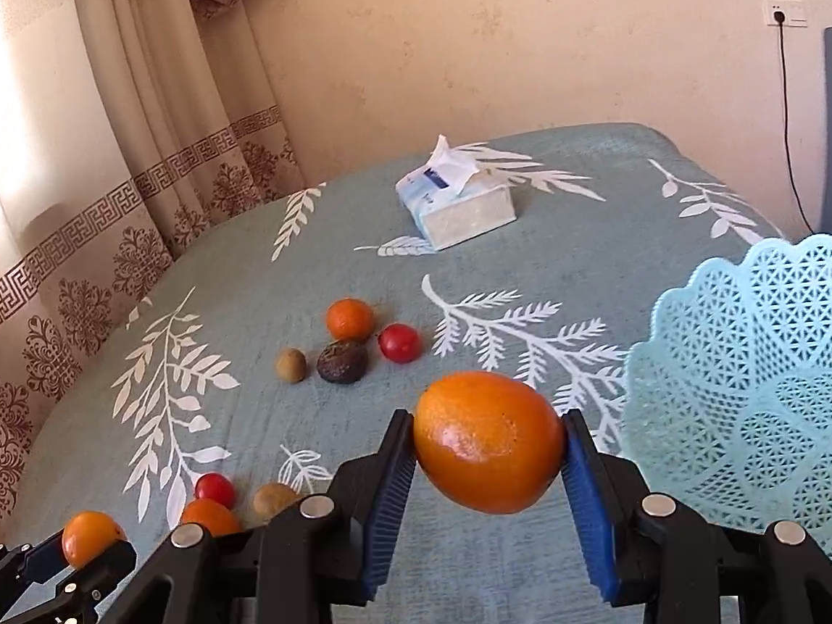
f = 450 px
* **depth of the tissue box at (454, 201):** 41.9 cm
* **more distant of the light blue lattice basket at (816, 384) / the dark fruit at (341, 361):** the dark fruit
* **straight-line distance the orange at (490, 439) to the dark fruit at (341, 361):** 23.3 cm
* **required jaw opening for the orange at (490, 439):** 3.8 cm
* **camera depth of the orange at (490, 439):** 10.3 cm
